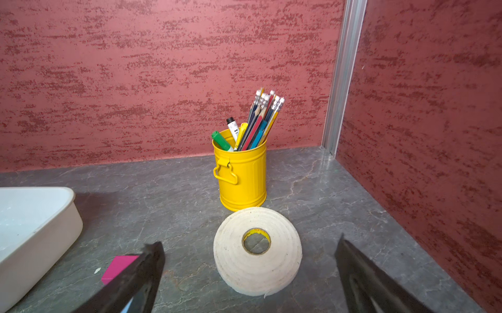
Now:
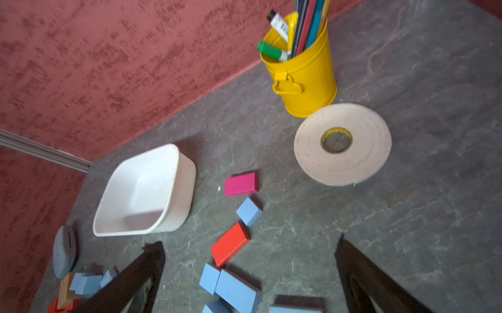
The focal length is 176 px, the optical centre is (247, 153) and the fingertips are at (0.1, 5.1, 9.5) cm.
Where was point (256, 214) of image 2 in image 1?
out of view
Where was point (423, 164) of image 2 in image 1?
[326, 285]
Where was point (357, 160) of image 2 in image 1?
[271, 267]
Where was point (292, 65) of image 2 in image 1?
[235, 157]
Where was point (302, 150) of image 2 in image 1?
[222, 242]
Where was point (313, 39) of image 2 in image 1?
[255, 145]
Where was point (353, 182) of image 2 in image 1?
[264, 294]
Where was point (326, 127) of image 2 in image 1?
[251, 225]
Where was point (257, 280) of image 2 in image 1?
out of view
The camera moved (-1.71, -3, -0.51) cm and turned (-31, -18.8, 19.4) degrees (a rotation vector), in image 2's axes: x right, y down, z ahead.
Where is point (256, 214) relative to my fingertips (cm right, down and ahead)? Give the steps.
Match in image 1: out of view, so can't triangulate
Depth ≈ 27.0 cm
Right of the camera ≈ 1.3 cm
Down from the camera ≈ 8.8 cm
Offset = (right, down, depth) - fingertips = (1.3, 8.8, 27.0) - (0.1, 5.1, 9.5) = (1.2, 3.7, 17.5) cm
If I closed now, would that point be between the fingertips? no
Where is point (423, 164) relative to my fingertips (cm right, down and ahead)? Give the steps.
Match in image 1: (326, 285)
Lens distortion: small, but non-square pixels can throw off triangulation
Depth ≈ 20.4 cm
Right of the camera = (x - centre x) · depth / focal length = (423 - 247) · 20.4 / 176 = 20.4 cm
Down from the camera = (y - centre y) · depth / focal length = (164 - 153) · 20.4 / 176 = 1.3 cm
Offset = (right, down, depth) - fingertips = (20.4, 1.3, 20.4) - (0.1, 5.1, 9.5) = (20.3, -3.8, 10.9) cm
If I closed now, would that point be between the fingertips? no
